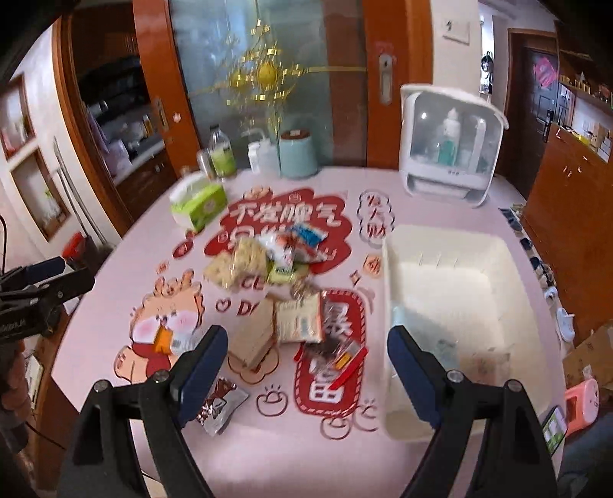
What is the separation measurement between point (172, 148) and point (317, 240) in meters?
0.766

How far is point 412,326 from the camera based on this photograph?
0.857ft

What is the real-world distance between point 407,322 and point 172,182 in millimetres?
1933

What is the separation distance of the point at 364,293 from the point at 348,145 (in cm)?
53.7

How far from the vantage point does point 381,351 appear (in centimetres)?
31.4

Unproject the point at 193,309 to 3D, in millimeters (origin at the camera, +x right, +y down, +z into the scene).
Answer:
(-210, 85, 391)

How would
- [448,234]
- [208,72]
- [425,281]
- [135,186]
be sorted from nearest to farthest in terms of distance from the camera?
1. [448,234]
2. [425,281]
3. [208,72]
4. [135,186]

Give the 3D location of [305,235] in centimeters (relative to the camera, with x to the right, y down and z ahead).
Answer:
(-0.2, -5.7, 46.6)

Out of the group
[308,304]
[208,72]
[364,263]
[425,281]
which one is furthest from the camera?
[208,72]

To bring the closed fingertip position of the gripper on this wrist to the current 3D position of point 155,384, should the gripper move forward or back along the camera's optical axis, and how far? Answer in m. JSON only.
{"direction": "back", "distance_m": 0.065}

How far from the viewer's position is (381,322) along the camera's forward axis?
345mm

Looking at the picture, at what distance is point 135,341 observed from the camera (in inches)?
13.70

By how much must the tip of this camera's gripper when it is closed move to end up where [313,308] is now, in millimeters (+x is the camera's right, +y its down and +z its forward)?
(7, 25, 187)

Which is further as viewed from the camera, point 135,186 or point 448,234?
point 135,186

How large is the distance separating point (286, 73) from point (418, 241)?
605 mm

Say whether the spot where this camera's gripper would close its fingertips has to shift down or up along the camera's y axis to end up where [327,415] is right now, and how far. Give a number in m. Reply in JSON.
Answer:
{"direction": "down", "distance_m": 0.162}

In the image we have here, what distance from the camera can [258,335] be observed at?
336mm

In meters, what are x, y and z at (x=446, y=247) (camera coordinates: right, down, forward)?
(0.250, -0.029, 0.366)

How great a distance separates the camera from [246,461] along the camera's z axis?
0.717 ft

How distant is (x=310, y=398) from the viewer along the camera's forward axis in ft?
0.913

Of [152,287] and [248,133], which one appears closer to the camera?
[152,287]

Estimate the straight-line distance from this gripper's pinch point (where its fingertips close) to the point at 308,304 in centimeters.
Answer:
19.3

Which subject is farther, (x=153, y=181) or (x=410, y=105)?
(x=153, y=181)

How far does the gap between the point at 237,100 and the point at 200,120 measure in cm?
16.5

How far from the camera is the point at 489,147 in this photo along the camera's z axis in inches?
15.22

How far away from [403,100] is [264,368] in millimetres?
656

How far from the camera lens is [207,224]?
56.6 cm
